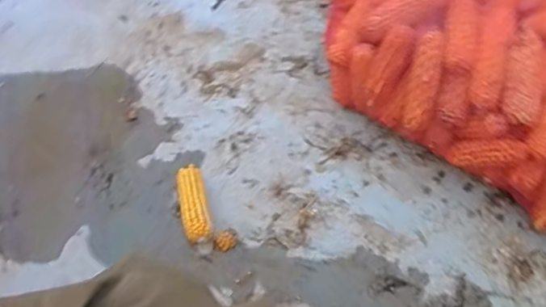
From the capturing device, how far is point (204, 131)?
1.087 m

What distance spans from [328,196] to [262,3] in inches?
21.38

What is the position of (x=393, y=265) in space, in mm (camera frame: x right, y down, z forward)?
(207, 191, 923)

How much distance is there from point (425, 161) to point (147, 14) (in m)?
0.724

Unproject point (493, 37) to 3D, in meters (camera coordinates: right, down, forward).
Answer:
(0.345, -0.181, 0.844)

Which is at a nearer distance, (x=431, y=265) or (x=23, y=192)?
(x=431, y=265)

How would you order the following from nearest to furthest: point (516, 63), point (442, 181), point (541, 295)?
1. point (516, 63)
2. point (541, 295)
3. point (442, 181)

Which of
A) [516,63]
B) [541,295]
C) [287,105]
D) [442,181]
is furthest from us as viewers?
[287,105]

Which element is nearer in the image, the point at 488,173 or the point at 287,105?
the point at 488,173

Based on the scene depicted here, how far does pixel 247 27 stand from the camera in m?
1.247

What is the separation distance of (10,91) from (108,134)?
26.3 centimetres

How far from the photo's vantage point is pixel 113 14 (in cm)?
128.1

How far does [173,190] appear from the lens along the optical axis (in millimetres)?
1012

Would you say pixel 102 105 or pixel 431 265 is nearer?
pixel 431 265

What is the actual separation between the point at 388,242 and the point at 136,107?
57.8cm

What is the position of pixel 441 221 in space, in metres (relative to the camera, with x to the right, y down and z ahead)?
(0.302, 0.122, 0.968)

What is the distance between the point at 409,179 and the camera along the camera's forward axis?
3.322 feet

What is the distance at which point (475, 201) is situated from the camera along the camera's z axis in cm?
98.8

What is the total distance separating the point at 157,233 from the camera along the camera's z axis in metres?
0.972

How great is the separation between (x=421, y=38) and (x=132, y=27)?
27.07 inches

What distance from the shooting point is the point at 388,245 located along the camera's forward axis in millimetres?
946

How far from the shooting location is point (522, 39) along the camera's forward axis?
0.837 m

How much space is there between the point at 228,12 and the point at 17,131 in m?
0.538
